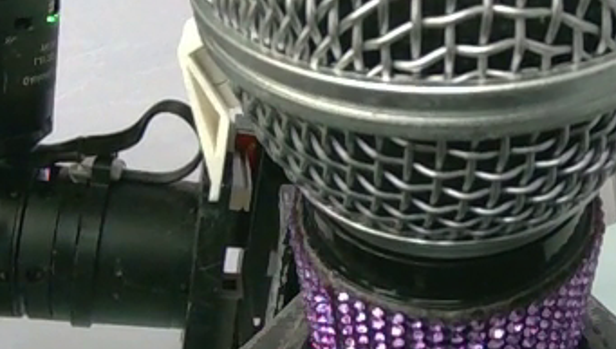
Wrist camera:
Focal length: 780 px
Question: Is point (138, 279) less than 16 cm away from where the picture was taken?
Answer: No

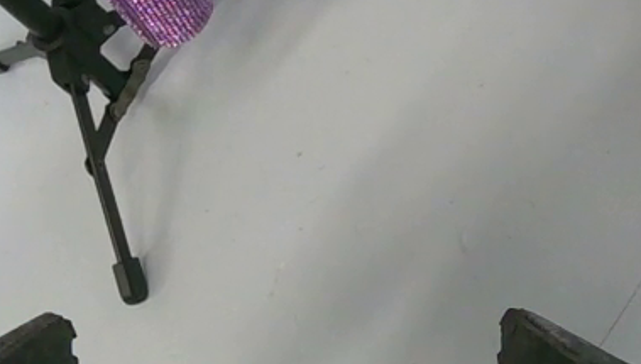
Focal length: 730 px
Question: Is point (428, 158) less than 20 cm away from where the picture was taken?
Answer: No

